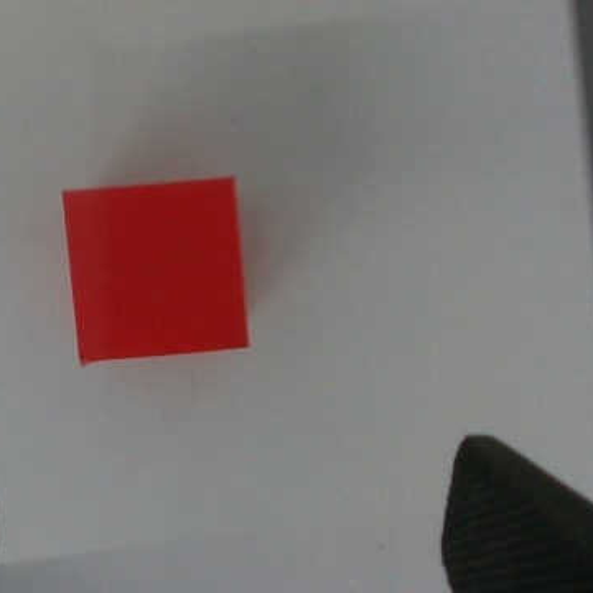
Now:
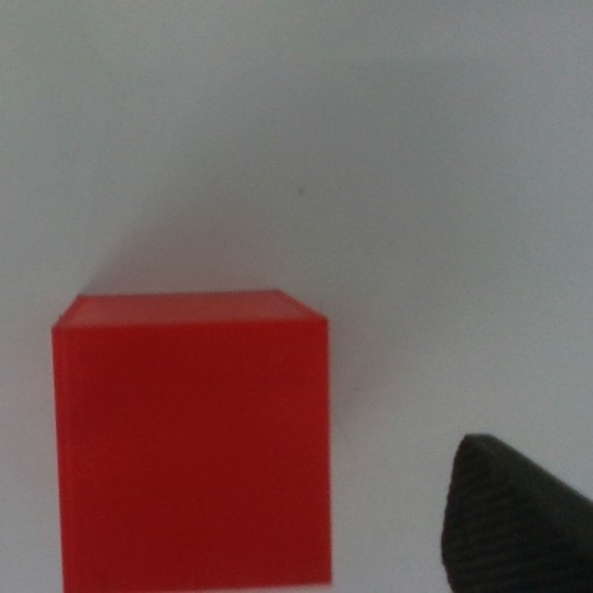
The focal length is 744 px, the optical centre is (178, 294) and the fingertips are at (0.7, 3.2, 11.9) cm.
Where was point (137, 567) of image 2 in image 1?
[126, 343]
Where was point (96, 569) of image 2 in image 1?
[99, 341]
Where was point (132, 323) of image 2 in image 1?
[112, 188]
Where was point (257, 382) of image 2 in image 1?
[193, 223]
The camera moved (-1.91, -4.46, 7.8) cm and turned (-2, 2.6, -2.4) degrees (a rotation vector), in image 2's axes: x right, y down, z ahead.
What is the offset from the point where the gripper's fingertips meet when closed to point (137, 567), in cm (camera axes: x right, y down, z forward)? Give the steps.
Match in image 1: (126, 343)
Lens distortion: small
Without the rotation = (126, 343) rotated by (2, -2.6, 2.4) degrees = (91, 314)
Parallax in y = 314 - 567 = -253 px
Pixels from centre = 314 - 294 = 20 px
Depth = (focal length * move down - pixels from centre * move ahead) / parallax = (744 * (-4.46) - 20 * 7.8) / (-253) = (-3318.24 - 156) / (-253) = -3474.24 / (-253) = 13.7 cm
Right of the camera = (x - centre x) * depth / focal length = (137 - 178) * 13.7 / 744 = -0.8 cm
Down from the camera = (y - centre y) * depth / focal length = (567 - 294) * 13.7 / 744 = 5.0 cm
From the fingertips = (right, down, depth) - fingertips = (-0.8, 5.0, 13.7) - (0.7, 3.2, 11.9) = (-1.5, 1.8, 1.8) cm
Is that point where the fingertips would close? no
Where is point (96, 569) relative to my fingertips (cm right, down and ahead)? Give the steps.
Match in image 1: (99, 341)
Lens distortion: small
Without the rotation = (99, 341) rotated by (2, -2.6, 2.4) degrees = (63, 311)
Parallax in y = 311 - 569 = -258 px
Pixels from centre = 311 - 294 = 17 px
Depth = (focal length * move down - pixels from centre * move ahead) / parallax = (744 * (-4.46) - 17 * 7.8) / (-258) = (-3318.24 - 132.6) / (-258) = -3450.84 / (-258) = 13.4 cm
Right of the camera = (x - centre x) * depth / focal length = (96 - 178) * 13.4 / 744 = -1.5 cm
Down from the camera = (y - centre y) * depth / focal length = (569 - 294) * 13.4 / 744 = 5.0 cm
From the fingertips = (right, down, depth) - fingertips = (-1.5, 5.0, 13.4) - (0.7, 3.2, 11.9) = (-2.2, 1.8, 1.5) cm
Is that point where the fingertips would close? no
